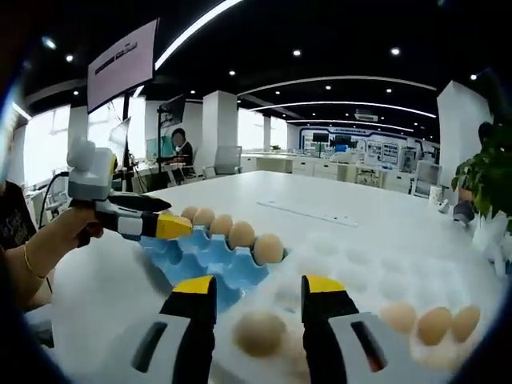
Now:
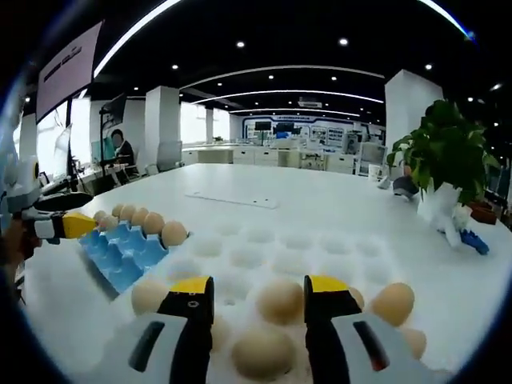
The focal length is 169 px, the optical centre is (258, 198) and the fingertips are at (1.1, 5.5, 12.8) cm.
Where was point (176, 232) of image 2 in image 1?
[273, 248]
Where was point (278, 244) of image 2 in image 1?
[377, 267]
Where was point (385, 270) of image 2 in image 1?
[457, 295]
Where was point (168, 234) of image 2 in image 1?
[263, 249]
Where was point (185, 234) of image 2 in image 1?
[282, 251]
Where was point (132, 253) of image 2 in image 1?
[220, 268]
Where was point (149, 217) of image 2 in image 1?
[235, 226]
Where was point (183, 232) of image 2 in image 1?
[281, 248]
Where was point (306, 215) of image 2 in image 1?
[384, 237]
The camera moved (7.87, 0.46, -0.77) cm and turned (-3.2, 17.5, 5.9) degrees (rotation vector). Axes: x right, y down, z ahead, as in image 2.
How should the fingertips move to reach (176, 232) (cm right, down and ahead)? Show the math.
In image 1: (273, 248)
Lens distortion: too large to triangulate
Estimated depth: about 21.7 cm
Right of the camera: about -11.7 cm
Down from the camera: about 4.8 cm
From the fingertips = (right, down, depth) - fingertips = (-11.7, 4.8, 21.7) - (1.1, 5.5, 12.8) = (-12.8, -0.7, 8.9) cm
Would closing now pinch that exact spot? no
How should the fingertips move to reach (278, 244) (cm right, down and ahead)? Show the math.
In image 1: (377, 267)
Lens distortion: too large to triangulate
Estimated depth: about 21.9 cm
Right of the camera = (x - centre x) * depth / focal length = (278 - 258) * 21.9 / 169 = 2.6 cm
Down from the camera = (y - centre y) * depth / focal length = (244 - 198) * 21.9 / 169 = 6.0 cm
From the fingertips = (right, down, depth) - fingertips = (2.6, 6.0, 21.9) - (1.1, 5.5, 12.8) = (1.5, 0.5, 9.1) cm
Would closing now pinch that exact spot? no
